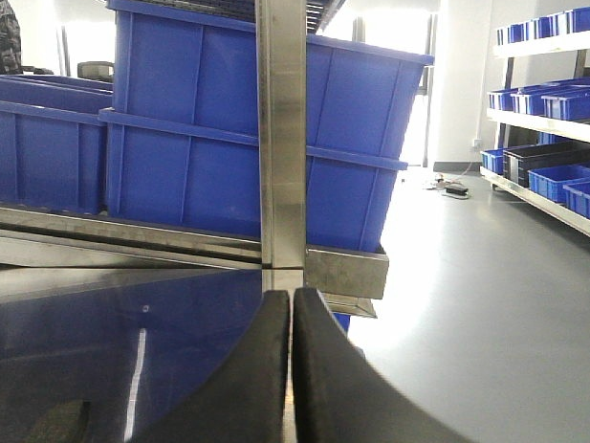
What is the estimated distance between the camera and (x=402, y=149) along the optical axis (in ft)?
2.315

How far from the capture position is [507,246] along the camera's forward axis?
9.850ft

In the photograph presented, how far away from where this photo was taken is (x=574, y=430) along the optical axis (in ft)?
4.961

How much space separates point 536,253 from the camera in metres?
2.897

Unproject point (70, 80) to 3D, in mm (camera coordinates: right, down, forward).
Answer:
(-486, -305, 1015)

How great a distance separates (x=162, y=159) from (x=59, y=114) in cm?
16.8

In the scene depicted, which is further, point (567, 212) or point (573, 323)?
point (567, 212)

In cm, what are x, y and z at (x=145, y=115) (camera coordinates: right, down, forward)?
(-22.1, -15.8, 69.7)

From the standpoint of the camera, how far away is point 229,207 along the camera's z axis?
2.426ft

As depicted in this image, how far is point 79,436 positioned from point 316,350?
330 millimetres

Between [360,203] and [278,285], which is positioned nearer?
[278,285]

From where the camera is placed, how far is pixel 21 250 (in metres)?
0.664

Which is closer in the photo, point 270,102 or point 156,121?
point 270,102

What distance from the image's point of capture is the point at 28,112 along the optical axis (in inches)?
28.17

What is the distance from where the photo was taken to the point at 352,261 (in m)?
0.720

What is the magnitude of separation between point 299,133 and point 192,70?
0.651 feet

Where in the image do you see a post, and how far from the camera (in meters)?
[283, 124], 0.609 meters

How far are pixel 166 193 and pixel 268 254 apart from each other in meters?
0.197
